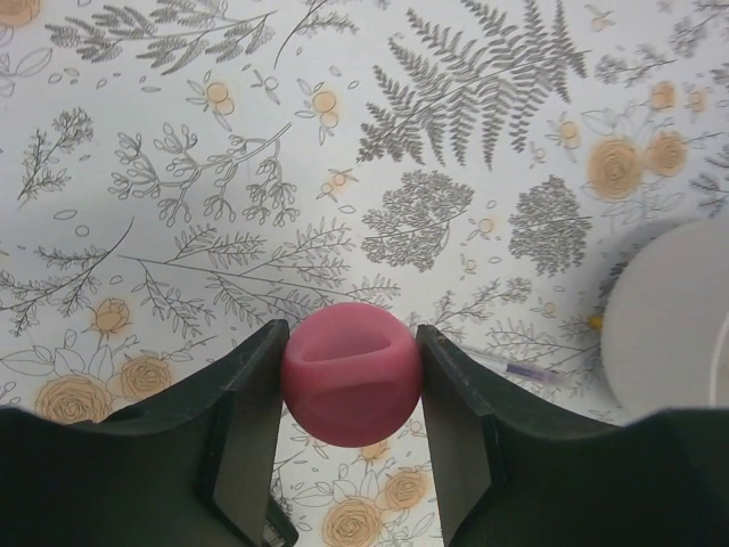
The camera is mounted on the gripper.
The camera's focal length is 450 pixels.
What's the distance to the stubby pink plastic highlighter at (351, 374) from the camera position? I need it in inches.
=> 4.7 inches.
For this image, determine the depth of the spot at (210, 341). I need it in inches.
=> 10.0 inches.
So how far is the stubby pink plastic highlighter at (351, 374) from the spot at (649, 108)? I need it in inches.
=> 11.5 inches.
